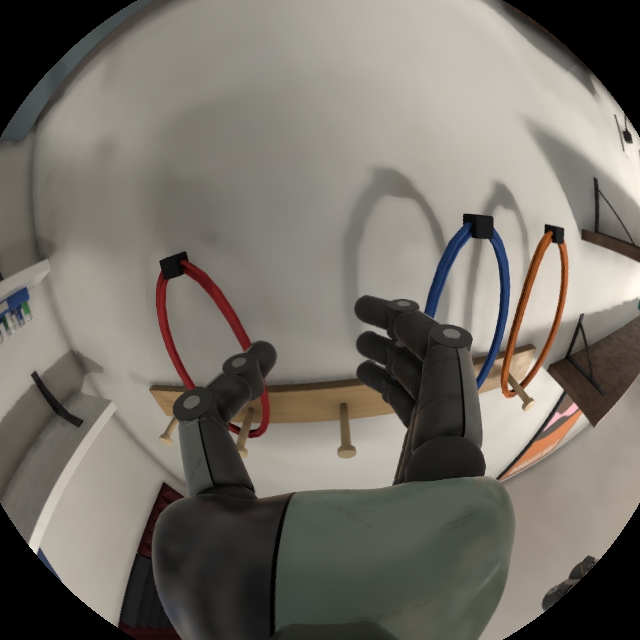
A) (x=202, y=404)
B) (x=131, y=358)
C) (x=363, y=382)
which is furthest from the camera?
(x=131, y=358)

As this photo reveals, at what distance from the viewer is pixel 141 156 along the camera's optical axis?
0.508ft

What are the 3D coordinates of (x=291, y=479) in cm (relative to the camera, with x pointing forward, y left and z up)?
(44.9, 7.1, -39.5)

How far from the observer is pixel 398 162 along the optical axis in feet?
0.556

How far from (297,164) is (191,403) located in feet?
0.689

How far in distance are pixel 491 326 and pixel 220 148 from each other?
397 mm

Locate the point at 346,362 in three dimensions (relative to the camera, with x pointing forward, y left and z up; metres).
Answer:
(0.275, -0.033, -0.053)

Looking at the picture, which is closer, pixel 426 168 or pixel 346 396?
pixel 426 168

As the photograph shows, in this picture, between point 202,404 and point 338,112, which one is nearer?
point 202,404

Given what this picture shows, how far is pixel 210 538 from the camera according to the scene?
0.068 feet

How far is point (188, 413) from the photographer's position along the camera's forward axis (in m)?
0.076

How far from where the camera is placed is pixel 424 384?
60mm

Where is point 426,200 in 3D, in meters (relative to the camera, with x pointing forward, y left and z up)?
(0.185, -0.108, 0.121)

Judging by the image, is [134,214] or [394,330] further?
[134,214]

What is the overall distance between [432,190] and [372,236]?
0.275 ft

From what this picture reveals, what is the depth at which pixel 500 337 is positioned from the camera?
188mm

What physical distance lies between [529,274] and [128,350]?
1.931ft

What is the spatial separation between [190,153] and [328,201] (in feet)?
0.540

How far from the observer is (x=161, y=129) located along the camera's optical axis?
142 mm

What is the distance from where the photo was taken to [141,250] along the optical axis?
0.691 feet

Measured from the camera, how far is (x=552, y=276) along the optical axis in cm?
20.4

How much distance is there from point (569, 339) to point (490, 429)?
276 millimetres

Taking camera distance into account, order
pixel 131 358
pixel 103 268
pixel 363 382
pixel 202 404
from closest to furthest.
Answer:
pixel 202 404, pixel 363 382, pixel 103 268, pixel 131 358
